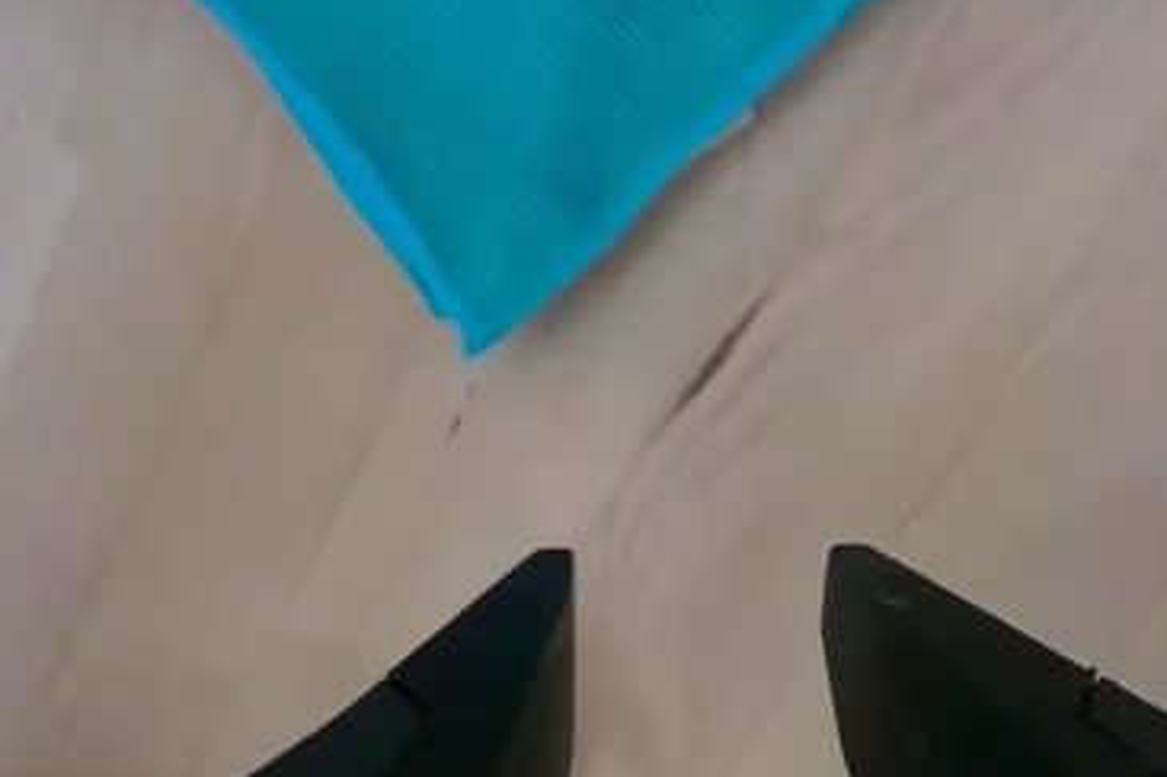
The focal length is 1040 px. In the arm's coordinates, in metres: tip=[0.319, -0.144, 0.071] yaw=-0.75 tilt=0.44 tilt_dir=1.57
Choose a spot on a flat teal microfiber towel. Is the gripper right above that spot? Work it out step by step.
Flat teal microfiber towel: at (529, 11)
Spot straight below the gripper: (789, 519)
Gap right in the image: about -0.044 m
Gap up in the image: about 0.089 m
Image right, in the arm's axes = (cos(yaw), sin(yaw)) = (cos(-0.75), sin(-0.75)) = (0.732, -0.682)
Image up, in the arm's axes = (-sin(yaw), cos(yaw)) = (0.682, 0.732)
Move = gap right * image right + gap up * image up = -0.044 * (0.732, -0.682) + 0.089 * (0.682, 0.732) = (0.028, 0.095) m
Goal = tip + move = (0.319, -0.144) + (0.028, 0.095) = (0.347, -0.049) m
Length of the move = sqrt(0.028^2 + 0.095^2) = 0.099 m
Lined up (within 0.02 m)? 0.099 >= 0.02, so no
